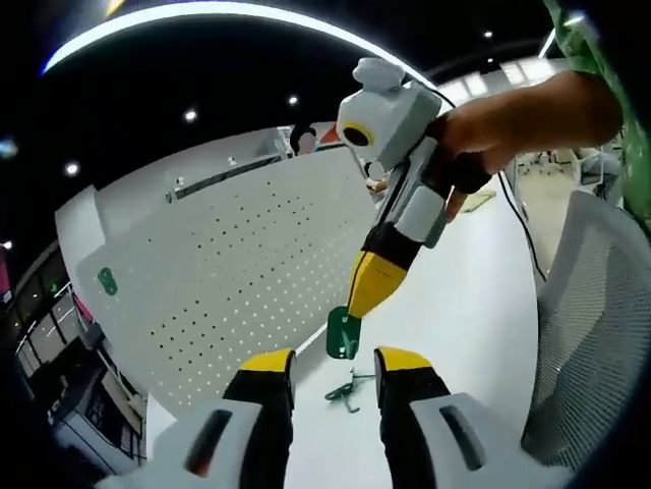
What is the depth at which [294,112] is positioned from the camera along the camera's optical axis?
10.819 ft

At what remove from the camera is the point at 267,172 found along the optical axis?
1.346 feet

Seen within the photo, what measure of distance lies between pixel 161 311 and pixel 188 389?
14.9cm

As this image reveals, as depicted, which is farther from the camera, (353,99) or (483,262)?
(483,262)

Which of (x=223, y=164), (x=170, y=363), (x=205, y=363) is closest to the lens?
(x=170, y=363)

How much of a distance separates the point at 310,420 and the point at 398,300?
298 millimetres

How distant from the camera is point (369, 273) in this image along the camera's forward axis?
0.440ft

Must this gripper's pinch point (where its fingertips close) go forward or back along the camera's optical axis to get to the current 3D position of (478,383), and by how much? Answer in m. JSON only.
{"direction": "forward", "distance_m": 0.051}

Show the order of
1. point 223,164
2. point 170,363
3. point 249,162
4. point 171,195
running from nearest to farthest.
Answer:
point 170,363
point 171,195
point 249,162
point 223,164

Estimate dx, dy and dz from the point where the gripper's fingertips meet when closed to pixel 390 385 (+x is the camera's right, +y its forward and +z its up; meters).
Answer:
(0.025, -0.056, -0.001)

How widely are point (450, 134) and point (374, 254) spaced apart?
0.104 m

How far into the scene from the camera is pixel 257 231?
388mm

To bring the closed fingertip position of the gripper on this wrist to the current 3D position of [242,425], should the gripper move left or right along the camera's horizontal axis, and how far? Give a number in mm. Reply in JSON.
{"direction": "left", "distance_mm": 23}

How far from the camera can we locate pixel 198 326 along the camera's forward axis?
0.970ft

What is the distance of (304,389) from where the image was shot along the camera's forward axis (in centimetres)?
30.4

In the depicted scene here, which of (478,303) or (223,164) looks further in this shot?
(223,164)

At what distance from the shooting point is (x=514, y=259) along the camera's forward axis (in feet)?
1.086

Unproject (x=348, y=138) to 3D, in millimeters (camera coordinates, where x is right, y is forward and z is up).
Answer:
(14, 158, 90)

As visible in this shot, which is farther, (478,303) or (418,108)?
(478,303)

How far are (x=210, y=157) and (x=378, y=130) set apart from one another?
3.187 meters

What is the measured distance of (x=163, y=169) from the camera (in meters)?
2.046

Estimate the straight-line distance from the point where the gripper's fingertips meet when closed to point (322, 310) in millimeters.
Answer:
351

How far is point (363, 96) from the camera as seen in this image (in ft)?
0.419

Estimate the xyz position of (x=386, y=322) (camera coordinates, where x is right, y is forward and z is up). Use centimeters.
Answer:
(10.6, 39.0, -14.1)

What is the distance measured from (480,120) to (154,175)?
10.325ft

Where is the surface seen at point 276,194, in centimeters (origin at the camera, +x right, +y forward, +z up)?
(-11.2, 42.1, 11.3)

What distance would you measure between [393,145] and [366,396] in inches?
11.82
